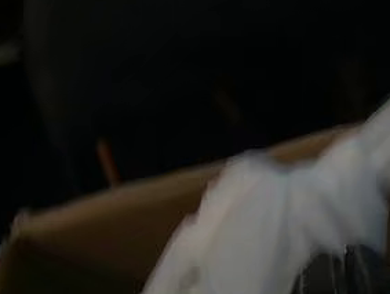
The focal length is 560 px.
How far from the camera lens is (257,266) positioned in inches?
4.41

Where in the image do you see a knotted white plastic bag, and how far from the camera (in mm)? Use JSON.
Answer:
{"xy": [302, 209], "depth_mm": 111}

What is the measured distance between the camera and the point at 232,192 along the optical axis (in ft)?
0.39

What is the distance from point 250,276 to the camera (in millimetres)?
112

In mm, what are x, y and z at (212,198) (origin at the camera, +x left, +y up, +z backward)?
(-4, -12, -127)

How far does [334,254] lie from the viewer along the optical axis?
93mm

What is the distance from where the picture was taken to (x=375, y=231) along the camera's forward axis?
0.11m

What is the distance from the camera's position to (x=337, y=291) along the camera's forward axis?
0.275ft

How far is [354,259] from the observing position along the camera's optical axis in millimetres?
89

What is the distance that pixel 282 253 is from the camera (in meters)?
0.11

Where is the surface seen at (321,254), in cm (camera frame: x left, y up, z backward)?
(-2.2, -1.8, -9.3)
